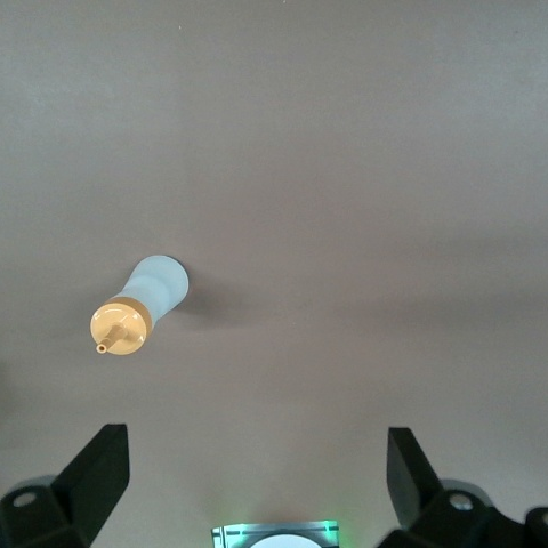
Distance and direction, both horizontal and vertical, from the gripper's aim to the bottle at (145, 301)?
129 mm to the left, then 2 mm up

How far should the end effector advance along its axis to be level with the bottle at (145, 301)?
274 mm

